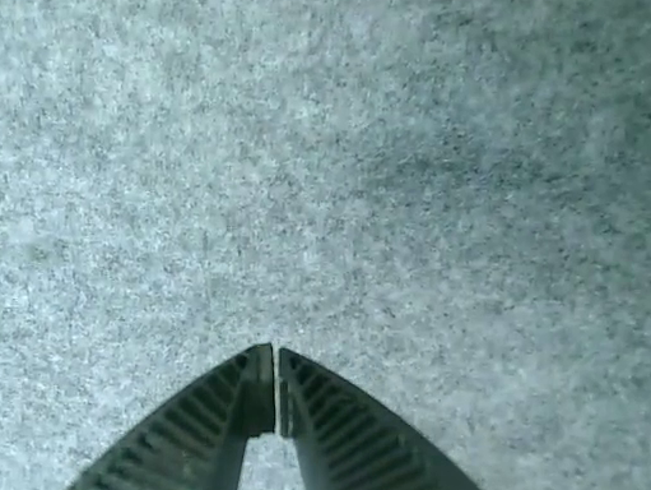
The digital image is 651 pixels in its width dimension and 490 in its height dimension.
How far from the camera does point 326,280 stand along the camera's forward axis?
186 millimetres

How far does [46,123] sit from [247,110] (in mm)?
67

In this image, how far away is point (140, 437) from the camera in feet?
0.322

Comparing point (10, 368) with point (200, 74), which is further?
point (10, 368)

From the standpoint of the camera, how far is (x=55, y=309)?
199mm

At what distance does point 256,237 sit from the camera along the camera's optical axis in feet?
0.609

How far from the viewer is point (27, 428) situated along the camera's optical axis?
210 mm

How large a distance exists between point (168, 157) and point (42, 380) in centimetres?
9.6

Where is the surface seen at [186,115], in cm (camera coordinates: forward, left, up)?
(18.0, 4.3, 4.0)

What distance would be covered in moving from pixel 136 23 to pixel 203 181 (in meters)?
0.051

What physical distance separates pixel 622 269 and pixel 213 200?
12.7cm

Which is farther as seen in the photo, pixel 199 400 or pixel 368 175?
pixel 368 175

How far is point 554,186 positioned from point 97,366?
16.3 centimetres

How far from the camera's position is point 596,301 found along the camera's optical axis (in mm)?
178

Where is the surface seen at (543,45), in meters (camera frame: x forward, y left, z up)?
(0.165, -0.061, 0.056)

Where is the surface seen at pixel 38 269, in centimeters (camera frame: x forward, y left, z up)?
(19.7, 9.9, -0.9)

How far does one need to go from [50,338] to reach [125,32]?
4.25 inches

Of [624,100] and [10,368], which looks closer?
[624,100]

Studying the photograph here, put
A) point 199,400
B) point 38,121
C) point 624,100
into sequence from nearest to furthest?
point 199,400
point 624,100
point 38,121

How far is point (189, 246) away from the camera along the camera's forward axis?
18.9cm

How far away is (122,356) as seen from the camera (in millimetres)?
200

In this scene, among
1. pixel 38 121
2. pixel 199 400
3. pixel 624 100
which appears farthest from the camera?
pixel 38 121

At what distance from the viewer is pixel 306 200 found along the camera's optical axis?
0.595 ft
